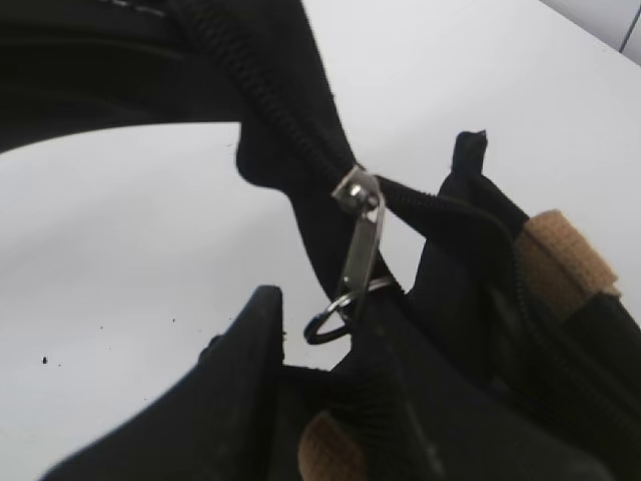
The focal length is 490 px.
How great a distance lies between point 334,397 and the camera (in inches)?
4.89

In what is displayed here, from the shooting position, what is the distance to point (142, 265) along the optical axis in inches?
14.37

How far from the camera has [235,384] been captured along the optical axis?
0.252ft

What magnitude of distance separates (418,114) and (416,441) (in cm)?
36.6

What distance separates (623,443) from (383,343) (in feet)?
0.216

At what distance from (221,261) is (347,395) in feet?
0.820

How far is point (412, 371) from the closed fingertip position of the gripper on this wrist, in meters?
0.044

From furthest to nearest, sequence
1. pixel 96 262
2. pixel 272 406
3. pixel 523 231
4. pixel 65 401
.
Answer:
pixel 96 262 > pixel 65 401 > pixel 523 231 > pixel 272 406

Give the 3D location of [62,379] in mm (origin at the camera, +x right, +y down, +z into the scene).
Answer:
(-173, 105, 331)

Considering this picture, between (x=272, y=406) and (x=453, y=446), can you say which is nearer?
(x=453, y=446)

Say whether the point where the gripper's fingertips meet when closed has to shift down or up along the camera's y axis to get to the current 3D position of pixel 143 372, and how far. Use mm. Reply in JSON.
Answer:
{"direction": "down", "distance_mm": 73}

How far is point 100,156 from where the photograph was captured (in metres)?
0.421

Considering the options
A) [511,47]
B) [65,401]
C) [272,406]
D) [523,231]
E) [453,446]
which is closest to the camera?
[453,446]

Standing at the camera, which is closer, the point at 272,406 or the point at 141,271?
the point at 272,406

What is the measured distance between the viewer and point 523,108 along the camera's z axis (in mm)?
392

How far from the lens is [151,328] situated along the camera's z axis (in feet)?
1.116

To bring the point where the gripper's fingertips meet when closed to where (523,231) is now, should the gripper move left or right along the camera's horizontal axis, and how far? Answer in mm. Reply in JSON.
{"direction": "right", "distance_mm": 59}

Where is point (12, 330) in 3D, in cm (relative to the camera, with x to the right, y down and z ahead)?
(-22.1, 7.7, 35.3)

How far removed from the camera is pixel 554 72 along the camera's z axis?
406 millimetres

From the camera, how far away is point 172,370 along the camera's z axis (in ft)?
1.064

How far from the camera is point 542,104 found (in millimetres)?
392

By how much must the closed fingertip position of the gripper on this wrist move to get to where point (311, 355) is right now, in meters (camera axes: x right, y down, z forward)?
(-0.006, 0.060, 0.197)

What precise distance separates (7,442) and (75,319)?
0.277 ft

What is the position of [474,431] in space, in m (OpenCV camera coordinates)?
(0.020, 0.027, 0.064)

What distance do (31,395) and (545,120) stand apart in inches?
16.43

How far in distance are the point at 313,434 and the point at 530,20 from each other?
433 millimetres

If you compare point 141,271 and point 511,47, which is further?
point 511,47
